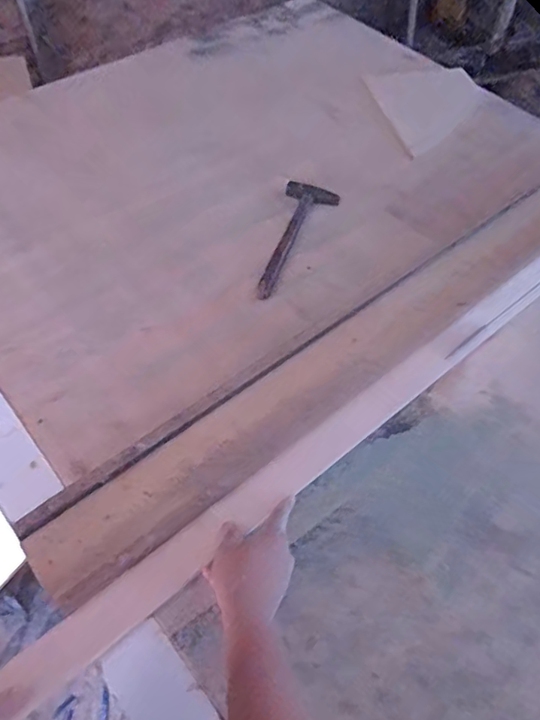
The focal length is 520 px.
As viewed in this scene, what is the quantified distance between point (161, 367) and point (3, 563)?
0.834 m

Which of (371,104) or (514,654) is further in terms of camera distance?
(371,104)

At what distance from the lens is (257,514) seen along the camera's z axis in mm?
633

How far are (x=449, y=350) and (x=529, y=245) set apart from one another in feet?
0.906

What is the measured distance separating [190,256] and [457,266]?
0.451 m

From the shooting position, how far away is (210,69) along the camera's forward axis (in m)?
1.173

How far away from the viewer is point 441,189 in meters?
1.009

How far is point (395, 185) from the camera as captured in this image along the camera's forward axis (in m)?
1.006

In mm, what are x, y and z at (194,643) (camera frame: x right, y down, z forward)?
(-83, 312, 574)

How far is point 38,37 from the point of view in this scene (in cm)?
179.1

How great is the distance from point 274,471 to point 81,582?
25.3 cm

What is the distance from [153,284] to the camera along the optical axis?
87.1 centimetres

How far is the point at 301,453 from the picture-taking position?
0.685 m

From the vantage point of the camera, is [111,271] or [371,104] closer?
[111,271]

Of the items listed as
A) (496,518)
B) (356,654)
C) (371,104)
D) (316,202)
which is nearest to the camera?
(356,654)

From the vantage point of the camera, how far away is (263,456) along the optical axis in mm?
673

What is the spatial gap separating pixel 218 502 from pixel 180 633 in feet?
0.481

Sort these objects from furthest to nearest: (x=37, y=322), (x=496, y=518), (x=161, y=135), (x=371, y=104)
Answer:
(x=371, y=104) > (x=161, y=135) > (x=37, y=322) > (x=496, y=518)

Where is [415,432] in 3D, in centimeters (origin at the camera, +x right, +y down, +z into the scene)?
(20.2, 10.1, 72.4)

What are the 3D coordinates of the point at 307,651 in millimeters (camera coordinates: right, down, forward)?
(42, 319, 571)

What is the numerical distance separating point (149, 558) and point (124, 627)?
0.074 meters

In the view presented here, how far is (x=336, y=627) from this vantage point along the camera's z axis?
587 mm
